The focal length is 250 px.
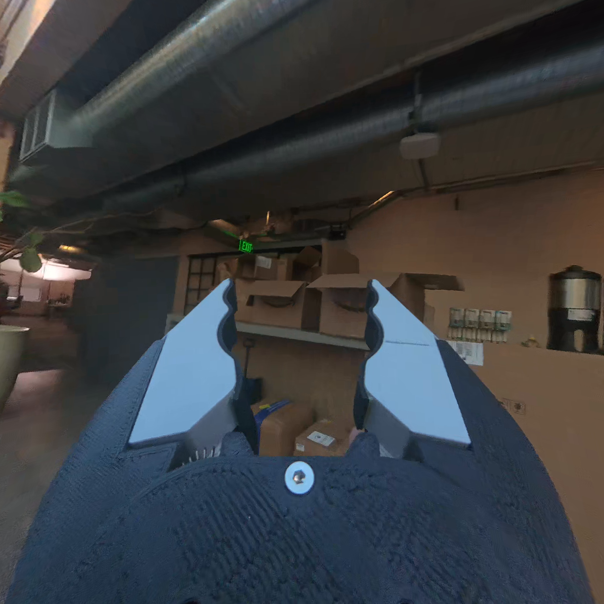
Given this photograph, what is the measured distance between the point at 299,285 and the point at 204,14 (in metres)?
1.674

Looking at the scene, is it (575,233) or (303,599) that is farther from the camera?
(575,233)

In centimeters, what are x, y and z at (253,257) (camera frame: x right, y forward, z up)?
(-53.0, 278.2, 48.5)

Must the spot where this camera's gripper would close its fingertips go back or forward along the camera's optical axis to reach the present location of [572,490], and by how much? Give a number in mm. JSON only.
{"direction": "forward", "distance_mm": 784}

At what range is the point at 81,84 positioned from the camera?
211.4 cm

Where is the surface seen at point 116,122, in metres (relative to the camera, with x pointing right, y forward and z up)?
(-1.488, 2.034, 1.438)

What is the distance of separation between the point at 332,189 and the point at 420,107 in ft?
3.640

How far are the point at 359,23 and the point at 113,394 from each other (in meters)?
1.808

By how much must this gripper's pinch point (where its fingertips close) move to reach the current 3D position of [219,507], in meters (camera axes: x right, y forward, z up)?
(-0.015, -0.107, -0.051)

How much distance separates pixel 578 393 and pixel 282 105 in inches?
86.09

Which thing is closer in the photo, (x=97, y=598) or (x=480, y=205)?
(x=97, y=598)

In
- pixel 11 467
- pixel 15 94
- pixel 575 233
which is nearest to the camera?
pixel 11 467

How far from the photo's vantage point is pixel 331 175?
2425 millimetres

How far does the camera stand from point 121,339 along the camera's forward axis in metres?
3.287

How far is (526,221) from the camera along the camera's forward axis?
10.480 feet

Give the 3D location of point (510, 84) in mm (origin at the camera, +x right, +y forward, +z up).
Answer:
(1205, 1462, 1255)

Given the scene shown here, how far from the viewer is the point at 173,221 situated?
13.734 ft

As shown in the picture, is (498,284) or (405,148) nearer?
(405,148)

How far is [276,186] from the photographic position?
275.7 cm

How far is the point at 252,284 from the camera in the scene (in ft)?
8.742

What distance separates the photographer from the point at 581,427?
0.965 metres

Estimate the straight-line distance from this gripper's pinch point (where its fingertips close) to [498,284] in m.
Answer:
4.056

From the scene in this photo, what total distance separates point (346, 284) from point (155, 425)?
4.806 ft

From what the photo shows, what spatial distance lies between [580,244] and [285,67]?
12.157 feet

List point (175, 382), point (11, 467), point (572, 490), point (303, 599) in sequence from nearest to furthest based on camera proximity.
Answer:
point (303, 599)
point (175, 382)
point (572, 490)
point (11, 467)

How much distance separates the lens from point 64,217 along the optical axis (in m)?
4.300

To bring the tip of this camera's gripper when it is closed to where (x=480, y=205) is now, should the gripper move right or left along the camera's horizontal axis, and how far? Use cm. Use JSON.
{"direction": "right", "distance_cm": 243.3}
